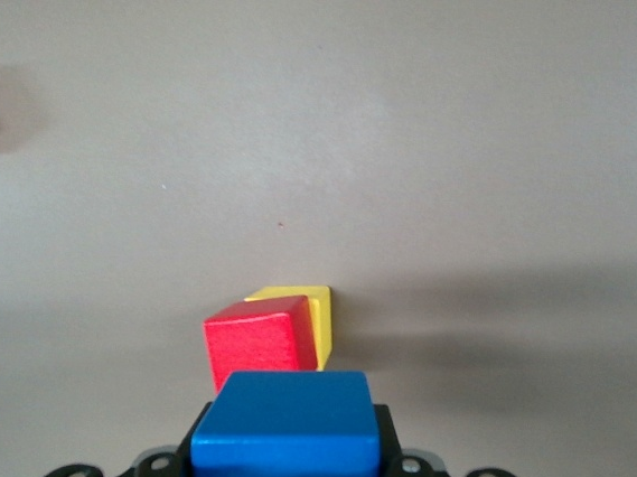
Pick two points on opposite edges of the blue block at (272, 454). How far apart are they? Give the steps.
True size ~ 4.8 cm
Endpoints: (191, 454), (378, 454)
Size in pixels = 378 - 191 = 187 px
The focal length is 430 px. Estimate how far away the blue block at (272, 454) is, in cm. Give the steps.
Distance = focal length * true size / size in pixels = 430 * 4.8 / 187 = 11.0 cm
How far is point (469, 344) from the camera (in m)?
0.31
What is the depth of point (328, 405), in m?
0.13
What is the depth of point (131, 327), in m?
0.35
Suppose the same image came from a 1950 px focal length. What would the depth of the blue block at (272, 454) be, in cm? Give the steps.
Distance = focal length * true size / size in pixels = 1950 * 4.8 / 187 = 50.1 cm
